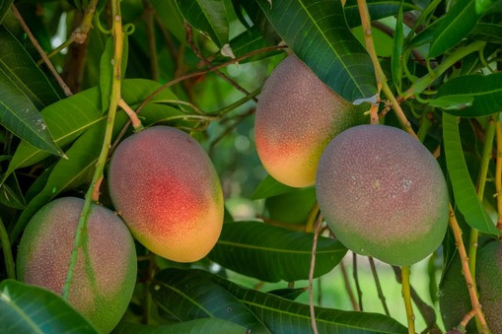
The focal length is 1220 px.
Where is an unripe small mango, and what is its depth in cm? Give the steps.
Position in the image: (383, 194)
Edges: (337, 135), (429, 254)
Span in the image = sqrt((429 - 337)**2 + (254 - 135)**2) = 150 px
Physical span ~ 10.0 cm
Depth = focal length * physical span / span in the image = 1220 * 10.0 / 150 = 81.3 cm
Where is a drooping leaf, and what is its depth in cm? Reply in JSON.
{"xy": [325, 318], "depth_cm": 92.4}
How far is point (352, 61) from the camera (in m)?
0.860
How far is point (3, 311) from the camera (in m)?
0.764
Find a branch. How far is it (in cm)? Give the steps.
Position in the image: (40, 51)
Edges: (11, 5), (70, 96)
Span in the image = sqrt((70 - 11)**2 + (96 - 5)**2) = 108 px
Physical span ~ 8.4 cm
Depth = focal length * physical span / span in the image = 1220 * 8.4 / 108 = 94.9 cm
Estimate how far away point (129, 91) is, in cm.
94.4
